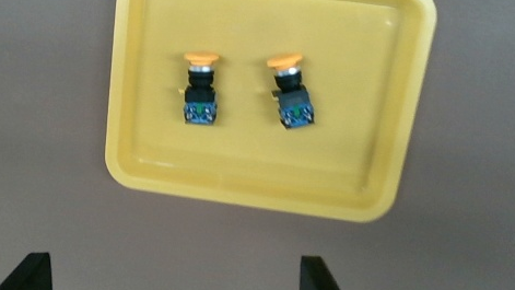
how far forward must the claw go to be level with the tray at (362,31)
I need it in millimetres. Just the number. 313
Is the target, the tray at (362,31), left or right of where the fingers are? right
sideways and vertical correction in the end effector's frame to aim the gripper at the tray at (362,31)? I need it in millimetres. 183 right, 113 up
